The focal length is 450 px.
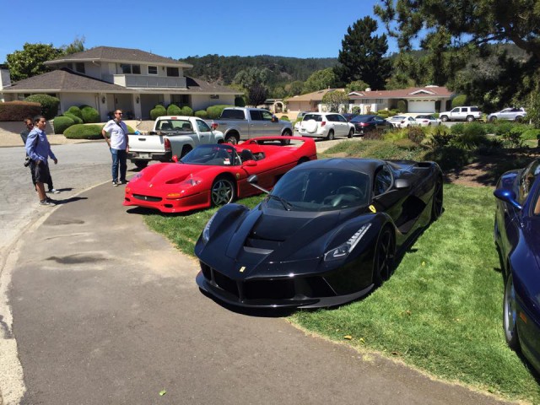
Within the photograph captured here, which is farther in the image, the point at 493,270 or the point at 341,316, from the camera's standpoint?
the point at 493,270

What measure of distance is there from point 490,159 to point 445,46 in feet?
13.4

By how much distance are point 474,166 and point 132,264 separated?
366 inches

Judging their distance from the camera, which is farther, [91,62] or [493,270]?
[91,62]

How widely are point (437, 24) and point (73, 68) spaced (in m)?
39.8

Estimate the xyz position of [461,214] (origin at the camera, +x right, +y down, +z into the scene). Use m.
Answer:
(3.26, 0.21, 7.73)

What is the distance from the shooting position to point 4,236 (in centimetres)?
728

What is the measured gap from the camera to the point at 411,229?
5871 millimetres

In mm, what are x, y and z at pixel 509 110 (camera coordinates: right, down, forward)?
(23115, -8928, 43781)

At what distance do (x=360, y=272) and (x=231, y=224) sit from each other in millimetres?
1585

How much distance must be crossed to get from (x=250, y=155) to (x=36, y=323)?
18.5 feet

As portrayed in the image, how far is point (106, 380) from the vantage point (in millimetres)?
3330

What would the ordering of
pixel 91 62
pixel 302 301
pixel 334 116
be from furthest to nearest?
pixel 91 62
pixel 334 116
pixel 302 301

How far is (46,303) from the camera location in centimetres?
469

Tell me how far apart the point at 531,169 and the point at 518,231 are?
4.94 ft

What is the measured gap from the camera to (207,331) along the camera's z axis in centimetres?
402

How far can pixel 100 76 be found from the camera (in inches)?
1602

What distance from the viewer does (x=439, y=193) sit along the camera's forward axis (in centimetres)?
745

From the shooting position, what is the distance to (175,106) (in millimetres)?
41188

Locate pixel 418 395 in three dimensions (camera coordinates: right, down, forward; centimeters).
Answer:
(100, 131, 307)

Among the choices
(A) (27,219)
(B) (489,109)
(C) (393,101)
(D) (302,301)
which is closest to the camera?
(D) (302,301)

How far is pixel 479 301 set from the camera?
4.38m

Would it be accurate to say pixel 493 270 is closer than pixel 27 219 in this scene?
Yes
